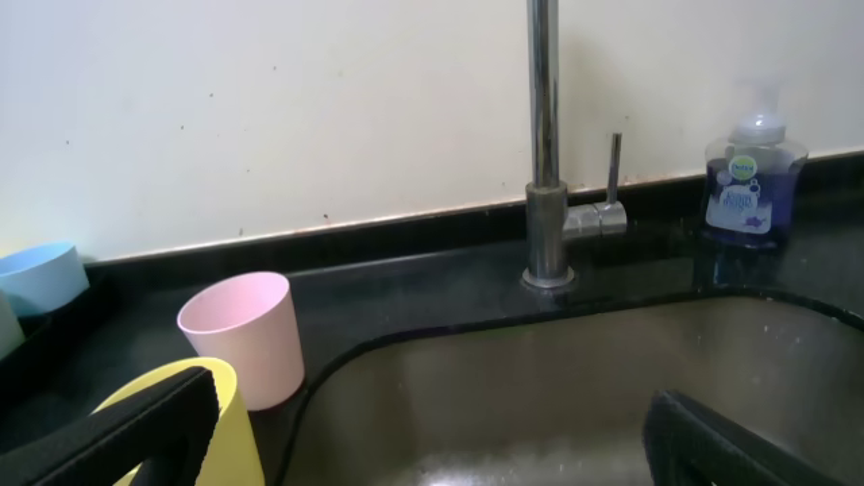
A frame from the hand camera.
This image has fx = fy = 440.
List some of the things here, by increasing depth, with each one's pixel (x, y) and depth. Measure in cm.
pink cup: [249, 321], 29.0 cm
metal faucet: [550, 222], 40.1 cm
black tray: [50, 339], 41.3 cm
purple soap bottle: [752, 172], 41.7 cm
sink: [566, 401], 42.2 cm
blue cup: [39, 280], 42.7 cm

